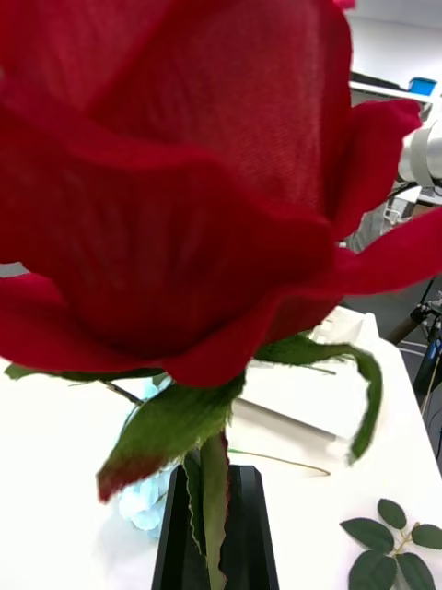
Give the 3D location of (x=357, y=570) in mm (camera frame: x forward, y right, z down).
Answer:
(387, 150, 298)

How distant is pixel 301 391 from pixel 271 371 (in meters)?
0.068

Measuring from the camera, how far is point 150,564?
1.173 feet

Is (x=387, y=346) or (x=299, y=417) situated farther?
(x=387, y=346)

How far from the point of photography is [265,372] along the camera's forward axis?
0.670 meters

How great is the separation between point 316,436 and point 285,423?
50 millimetres

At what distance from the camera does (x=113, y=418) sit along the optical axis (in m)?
0.515

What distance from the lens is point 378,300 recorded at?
3.290 m

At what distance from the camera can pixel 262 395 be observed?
602 mm

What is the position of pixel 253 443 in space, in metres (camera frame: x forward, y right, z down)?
(0.526, 0.051, 0.217)

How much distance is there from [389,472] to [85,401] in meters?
0.459

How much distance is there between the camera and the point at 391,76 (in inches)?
183.09

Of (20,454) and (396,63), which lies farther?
(396,63)

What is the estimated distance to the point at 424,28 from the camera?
14.334 ft

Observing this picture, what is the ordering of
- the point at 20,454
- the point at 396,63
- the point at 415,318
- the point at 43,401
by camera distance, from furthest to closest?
the point at 396,63, the point at 415,318, the point at 43,401, the point at 20,454

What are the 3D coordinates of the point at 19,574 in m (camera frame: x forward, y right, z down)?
(0.328, -0.183, 0.257)

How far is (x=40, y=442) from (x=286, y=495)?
32.0 centimetres

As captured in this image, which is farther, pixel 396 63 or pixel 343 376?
pixel 396 63

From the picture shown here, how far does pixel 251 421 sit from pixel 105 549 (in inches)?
10.62

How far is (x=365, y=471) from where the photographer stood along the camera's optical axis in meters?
0.520

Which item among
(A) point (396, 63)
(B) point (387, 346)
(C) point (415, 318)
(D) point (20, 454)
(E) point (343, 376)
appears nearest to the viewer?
(D) point (20, 454)

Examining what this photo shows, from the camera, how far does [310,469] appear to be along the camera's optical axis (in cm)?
50.4

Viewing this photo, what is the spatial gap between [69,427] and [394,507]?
0.442 m
